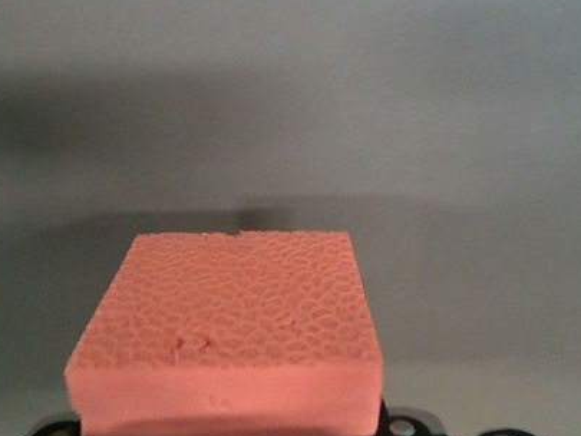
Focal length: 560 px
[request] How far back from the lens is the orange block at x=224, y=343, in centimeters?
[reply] I'd say 11.3cm.
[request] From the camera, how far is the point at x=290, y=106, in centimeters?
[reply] I'd say 19.0cm.
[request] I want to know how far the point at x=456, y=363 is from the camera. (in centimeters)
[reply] Somewhere near 22.9cm.
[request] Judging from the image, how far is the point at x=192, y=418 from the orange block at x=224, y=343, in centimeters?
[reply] They're about 1.5cm apart.
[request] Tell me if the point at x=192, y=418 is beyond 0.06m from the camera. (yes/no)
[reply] Yes.
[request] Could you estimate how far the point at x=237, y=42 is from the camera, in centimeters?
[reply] Estimated at 18.2cm.
